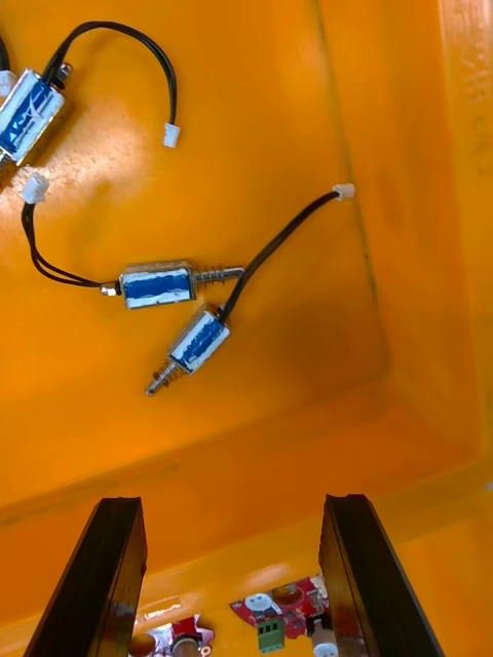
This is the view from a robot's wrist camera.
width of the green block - 0.017 metres
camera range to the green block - 0.250 metres
